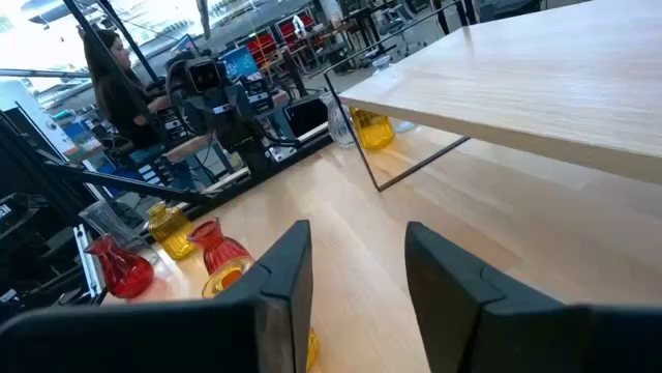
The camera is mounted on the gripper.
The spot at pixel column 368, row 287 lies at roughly 31 centimeters from the camera.
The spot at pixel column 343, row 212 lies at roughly 45 centimeters from the camera.
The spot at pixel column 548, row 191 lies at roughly 32 centimeters from the camera.
